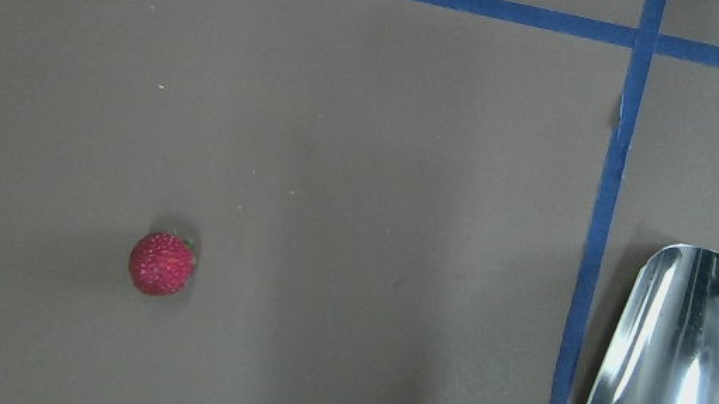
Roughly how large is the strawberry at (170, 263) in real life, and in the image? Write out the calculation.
Physical size ≈ 3.1 cm
Opposite edges: (130, 263), (194, 263)
Size in pixels = 194 - 130 = 64 px
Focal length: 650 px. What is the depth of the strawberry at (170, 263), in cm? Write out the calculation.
Distance from the camera = focal length · physical size / size in pixels = 650 · 3.1 / 64 = 31.5 cm
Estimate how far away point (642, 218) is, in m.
0.33
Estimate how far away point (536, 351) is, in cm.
33.1
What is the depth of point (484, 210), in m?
0.33
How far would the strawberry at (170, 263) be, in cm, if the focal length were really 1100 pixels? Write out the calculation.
Distance from the camera = focal length · physical size / size in pixels = 1100 · 3.1 / 64 = 53.3 cm
